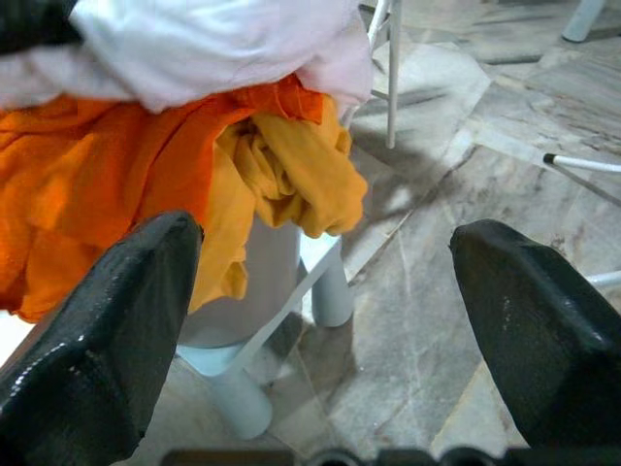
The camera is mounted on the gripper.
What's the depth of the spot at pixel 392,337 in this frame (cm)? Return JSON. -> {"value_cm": 81.4}
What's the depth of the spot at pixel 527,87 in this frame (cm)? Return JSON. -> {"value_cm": 130.7}
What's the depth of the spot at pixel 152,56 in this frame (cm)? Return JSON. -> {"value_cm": 18.4}
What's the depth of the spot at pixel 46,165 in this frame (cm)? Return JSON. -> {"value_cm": 23.8}
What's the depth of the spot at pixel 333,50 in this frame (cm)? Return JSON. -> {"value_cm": 23.1}
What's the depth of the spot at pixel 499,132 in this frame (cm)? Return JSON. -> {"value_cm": 118.6}
